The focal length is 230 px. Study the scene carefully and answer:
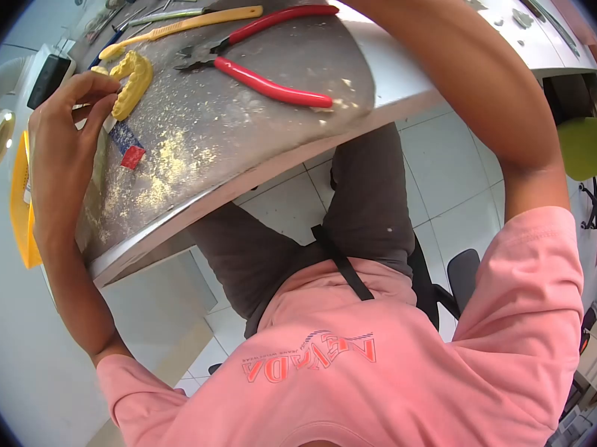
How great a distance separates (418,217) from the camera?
90.0cm

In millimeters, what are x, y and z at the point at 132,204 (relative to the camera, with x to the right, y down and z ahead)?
(-137, -17, 152)

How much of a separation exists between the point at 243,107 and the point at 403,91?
0.108m

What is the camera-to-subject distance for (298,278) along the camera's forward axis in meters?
0.411

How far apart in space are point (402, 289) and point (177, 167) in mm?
404

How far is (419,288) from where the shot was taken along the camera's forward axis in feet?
1.712

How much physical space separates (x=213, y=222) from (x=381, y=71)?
16.62 inches

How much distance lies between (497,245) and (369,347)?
17.8 cm

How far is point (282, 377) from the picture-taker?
23.4cm

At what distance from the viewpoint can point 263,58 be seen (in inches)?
5.08

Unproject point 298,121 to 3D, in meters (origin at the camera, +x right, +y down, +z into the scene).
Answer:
(0.000, -0.064, 0.133)

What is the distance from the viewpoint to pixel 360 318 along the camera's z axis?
28.3 centimetres

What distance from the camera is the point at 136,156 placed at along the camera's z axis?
0.465ft

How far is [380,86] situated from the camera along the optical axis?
0.127 metres

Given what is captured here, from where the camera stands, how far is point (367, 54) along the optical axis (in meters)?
0.123

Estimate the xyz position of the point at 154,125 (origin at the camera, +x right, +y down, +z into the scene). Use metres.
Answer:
(-0.112, -0.077, 0.141)
